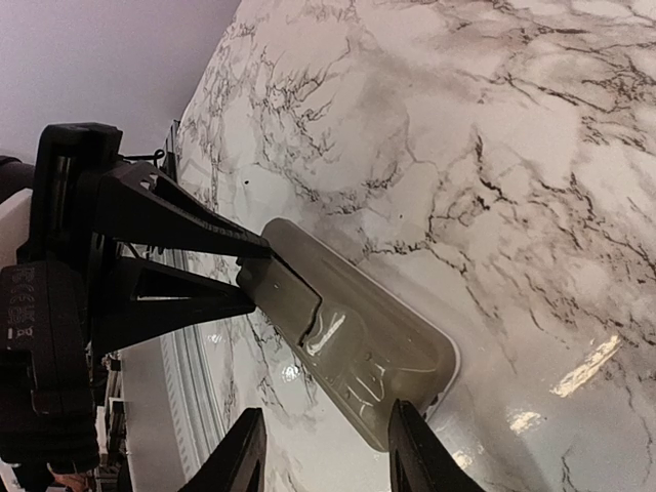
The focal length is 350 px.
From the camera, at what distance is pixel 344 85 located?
0.192 metres

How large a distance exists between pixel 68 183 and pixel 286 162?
0.144 meters

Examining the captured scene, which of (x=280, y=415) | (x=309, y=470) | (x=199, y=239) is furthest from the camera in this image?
(x=280, y=415)

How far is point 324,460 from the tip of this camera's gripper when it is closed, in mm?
77

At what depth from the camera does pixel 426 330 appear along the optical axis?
109 millimetres

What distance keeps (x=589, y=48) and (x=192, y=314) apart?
0.186 meters

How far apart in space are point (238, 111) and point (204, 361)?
23.8 centimetres

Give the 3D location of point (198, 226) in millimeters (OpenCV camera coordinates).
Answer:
(-47, -7, 131)

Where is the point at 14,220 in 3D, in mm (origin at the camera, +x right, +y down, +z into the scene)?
(-118, -9, 101)

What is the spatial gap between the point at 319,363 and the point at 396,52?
152mm

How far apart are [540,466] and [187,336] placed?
1.056 ft

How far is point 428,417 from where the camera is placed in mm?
113

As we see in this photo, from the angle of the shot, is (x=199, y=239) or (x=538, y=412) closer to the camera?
(x=538, y=412)

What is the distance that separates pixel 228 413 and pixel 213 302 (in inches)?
5.02

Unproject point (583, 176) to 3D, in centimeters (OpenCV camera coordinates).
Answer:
(8.0, -2.0, 8.5)

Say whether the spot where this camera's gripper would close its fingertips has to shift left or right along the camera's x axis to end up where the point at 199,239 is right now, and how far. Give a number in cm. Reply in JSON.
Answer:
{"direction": "left", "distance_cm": 5.0}

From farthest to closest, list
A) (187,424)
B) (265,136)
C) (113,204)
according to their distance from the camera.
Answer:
(187,424) → (265,136) → (113,204)

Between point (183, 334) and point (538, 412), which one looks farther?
point (183, 334)

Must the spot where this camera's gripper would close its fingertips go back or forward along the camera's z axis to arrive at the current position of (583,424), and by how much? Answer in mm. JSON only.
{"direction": "back", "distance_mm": 23}

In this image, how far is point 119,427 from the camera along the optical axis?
645mm

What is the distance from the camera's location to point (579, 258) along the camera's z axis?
0.273 ft

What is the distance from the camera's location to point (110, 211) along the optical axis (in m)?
0.109

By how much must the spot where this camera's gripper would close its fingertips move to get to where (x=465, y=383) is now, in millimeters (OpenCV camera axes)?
(47, -4, 11)

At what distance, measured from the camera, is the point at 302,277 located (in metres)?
0.147

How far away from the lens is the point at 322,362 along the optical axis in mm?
128

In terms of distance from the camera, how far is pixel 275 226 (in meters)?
0.187

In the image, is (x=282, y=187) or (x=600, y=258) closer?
(x=600, y=258)
